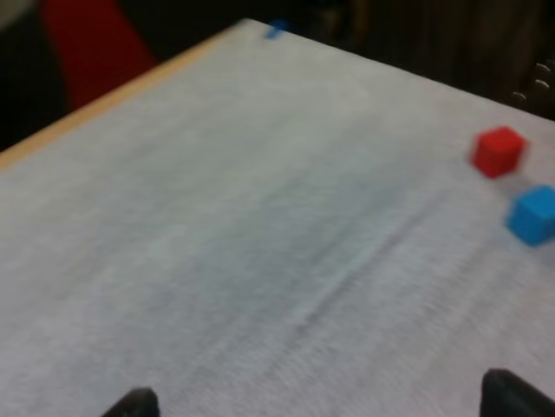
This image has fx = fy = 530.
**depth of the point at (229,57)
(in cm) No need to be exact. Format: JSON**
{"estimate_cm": 82}

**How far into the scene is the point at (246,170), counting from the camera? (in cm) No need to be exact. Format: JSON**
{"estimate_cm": 62}

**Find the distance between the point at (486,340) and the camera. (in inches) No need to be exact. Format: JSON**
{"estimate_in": 17}

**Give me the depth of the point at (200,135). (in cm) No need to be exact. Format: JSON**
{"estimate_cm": 68}

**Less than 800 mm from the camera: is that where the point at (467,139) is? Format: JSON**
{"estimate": true}

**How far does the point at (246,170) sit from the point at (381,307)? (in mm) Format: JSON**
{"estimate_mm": 243}

